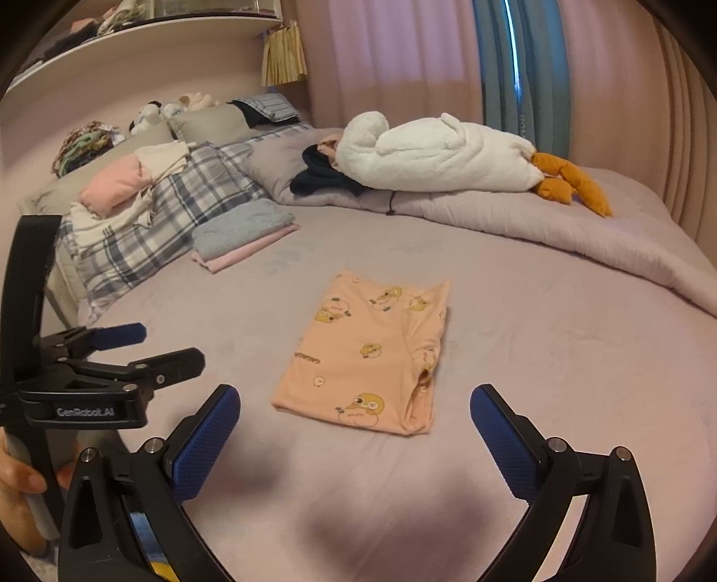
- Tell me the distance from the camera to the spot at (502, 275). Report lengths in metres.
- 0.408 m
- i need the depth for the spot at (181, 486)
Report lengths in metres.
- 0.057 m
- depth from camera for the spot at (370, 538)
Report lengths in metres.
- 0.164 m
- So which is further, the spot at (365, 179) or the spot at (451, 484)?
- the spot at (365, 179)
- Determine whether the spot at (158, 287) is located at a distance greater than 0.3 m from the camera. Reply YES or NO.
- YES
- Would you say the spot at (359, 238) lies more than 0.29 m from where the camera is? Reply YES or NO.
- YES
